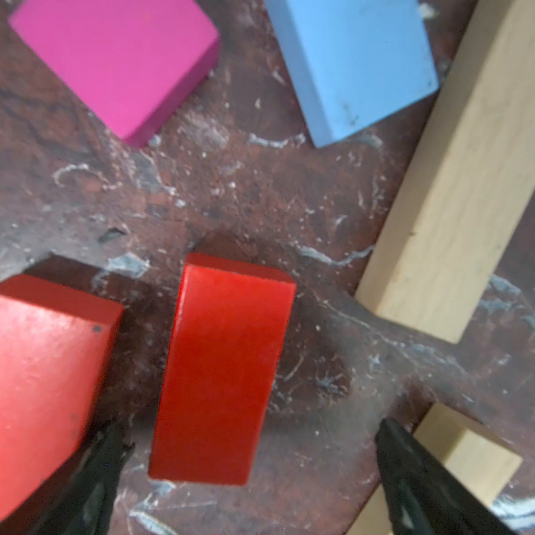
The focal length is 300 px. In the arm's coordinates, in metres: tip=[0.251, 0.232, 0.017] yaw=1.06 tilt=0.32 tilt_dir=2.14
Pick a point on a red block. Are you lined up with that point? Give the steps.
Red block: pixel (225, 366)
Spot straight below the gripper: (250, 434)
Error right in the picture ~ -0.009 m
Error up in the picture ~ 0.026 m
Picture right, in the arm's axes = (cos(yaw), sin(yaw)) = (cos(1.06), sin(1.06)) = (0.489, 0.872)
Picture up, in the arm's axes = (-sin(yaw), cos(yaw)) = (-0.872, 0.489)
Move = error right * picture right + error up * picture up = -0.009 * (0.489, 0.872) + 0.026 * (-0.872, 0.489) = (-0.027, 0.005) m
Target = tip + move = (0.251, 0.232) + (-0.027, 0.005) = (0.224, 0.237) m
Distance to move = sqrt((-0.027)**2 + 0.005**2) = 0.027 m
Lined up (within 0.02 m)? 0.027 >= 0.02, so no
